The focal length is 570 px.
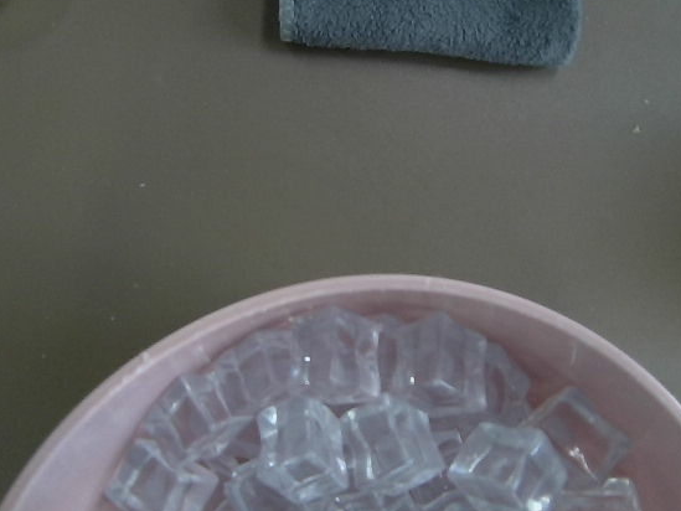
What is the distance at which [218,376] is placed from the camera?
17.4cm

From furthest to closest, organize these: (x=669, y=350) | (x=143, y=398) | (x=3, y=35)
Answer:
(x=669, y=350) → (x=3, y=35) → (x=143, y=398)

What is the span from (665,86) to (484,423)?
177mm

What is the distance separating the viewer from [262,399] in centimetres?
17.3

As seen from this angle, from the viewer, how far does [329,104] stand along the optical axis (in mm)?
236

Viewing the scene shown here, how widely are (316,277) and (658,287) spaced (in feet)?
0.484

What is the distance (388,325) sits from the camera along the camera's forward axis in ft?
0.559

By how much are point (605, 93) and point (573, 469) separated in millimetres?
160

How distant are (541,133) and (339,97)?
0.088 meters

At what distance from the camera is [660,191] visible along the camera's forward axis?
0.822 ft

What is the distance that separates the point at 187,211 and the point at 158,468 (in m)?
0.099

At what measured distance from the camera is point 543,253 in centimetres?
24.5

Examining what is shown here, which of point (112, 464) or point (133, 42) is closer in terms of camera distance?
point (112, 464)

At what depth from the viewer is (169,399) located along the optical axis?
17.4cm

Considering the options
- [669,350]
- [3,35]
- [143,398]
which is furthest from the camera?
[669,350]

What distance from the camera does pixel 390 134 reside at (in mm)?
238

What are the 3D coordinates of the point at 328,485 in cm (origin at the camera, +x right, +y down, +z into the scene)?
(-0.4, 6.9, 17.4)

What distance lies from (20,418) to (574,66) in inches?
10.61

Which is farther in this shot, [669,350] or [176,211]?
[669,350]

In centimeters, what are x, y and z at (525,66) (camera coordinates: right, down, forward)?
(7.9, -8.1, 24.4)

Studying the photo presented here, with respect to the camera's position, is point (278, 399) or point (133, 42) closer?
point (278, 399)

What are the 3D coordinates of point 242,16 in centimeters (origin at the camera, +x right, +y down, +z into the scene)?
(-4.0, -9.8, 23.3)

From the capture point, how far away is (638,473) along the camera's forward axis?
0.171m
